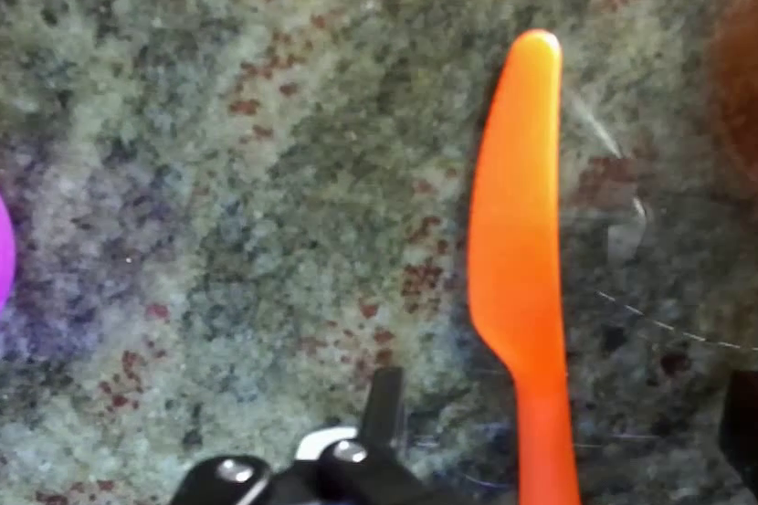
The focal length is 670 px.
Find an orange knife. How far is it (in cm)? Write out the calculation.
Position in the image: (516, 287)
Edge pixels: (469, 293), (560, 289)
Span in pixels = √((560 - 469)² + (293 - 289)²) = 91 px
Real span ≈ 2.2 cm
Depth = focal length · real span / span in pixels = 670 · 2.2 / 91 = 16.2 cm
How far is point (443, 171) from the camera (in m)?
0.164
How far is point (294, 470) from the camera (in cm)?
12.1
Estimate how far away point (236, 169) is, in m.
0.163
